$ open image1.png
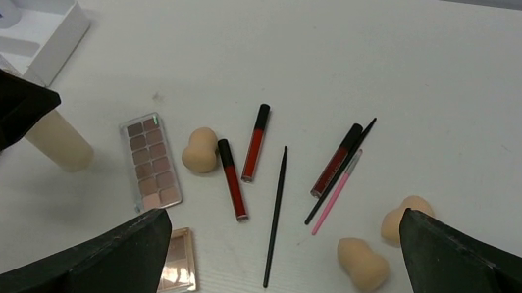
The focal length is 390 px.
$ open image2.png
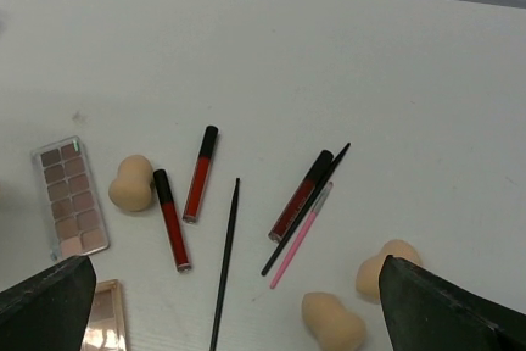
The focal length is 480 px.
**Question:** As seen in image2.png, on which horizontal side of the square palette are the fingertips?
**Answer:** Right

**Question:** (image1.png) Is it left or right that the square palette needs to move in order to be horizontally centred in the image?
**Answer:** Right

